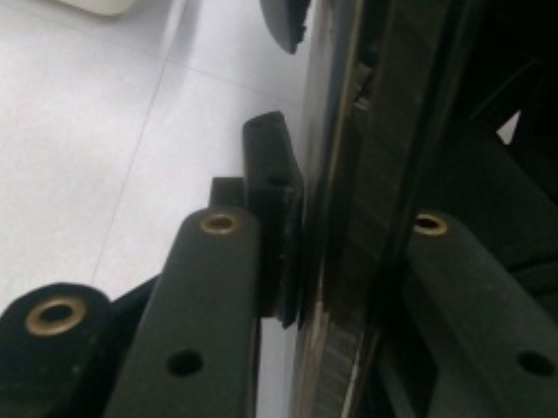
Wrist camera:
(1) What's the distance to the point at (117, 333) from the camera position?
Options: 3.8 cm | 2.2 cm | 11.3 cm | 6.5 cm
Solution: 6.5 cm
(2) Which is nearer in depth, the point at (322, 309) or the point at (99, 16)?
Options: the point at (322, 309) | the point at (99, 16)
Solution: the point at (322, 309)
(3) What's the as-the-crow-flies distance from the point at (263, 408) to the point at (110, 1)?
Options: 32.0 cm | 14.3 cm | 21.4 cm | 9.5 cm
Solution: 21.4 cm
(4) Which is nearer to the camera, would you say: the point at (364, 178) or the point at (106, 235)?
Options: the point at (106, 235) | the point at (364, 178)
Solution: the point at (364, 178)
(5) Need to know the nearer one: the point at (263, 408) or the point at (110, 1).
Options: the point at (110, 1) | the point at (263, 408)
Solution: the point at (263, 408)
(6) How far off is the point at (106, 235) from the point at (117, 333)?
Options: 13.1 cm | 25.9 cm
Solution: 13.1 cm
